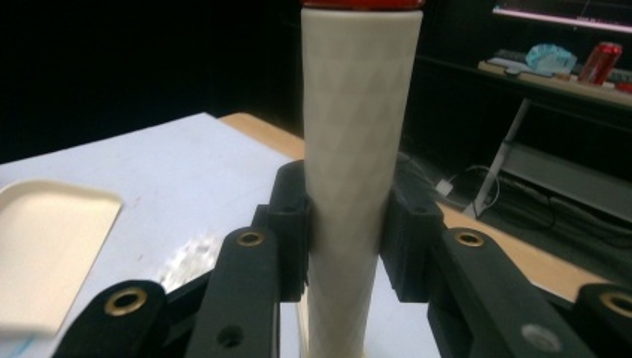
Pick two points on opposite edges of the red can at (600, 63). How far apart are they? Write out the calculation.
Real size ≈ 6.1 cm
Edges: (590, 58), (610, 69)
Size in pixels = √((610 − 590)² + (69 − 58)²) = 23 px
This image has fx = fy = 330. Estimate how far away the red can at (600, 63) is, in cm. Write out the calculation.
Distance = focal length × real size / size in pixels = 330 × 6.1 / 23 = 87.5 cm
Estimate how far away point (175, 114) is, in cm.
127.0
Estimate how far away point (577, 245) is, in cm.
150.2
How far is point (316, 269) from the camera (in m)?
0.096
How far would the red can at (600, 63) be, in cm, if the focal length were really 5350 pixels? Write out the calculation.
Distance = focal length × real size / size in pixels = 5350 × 6.1 / 23 = 1418.9 cm
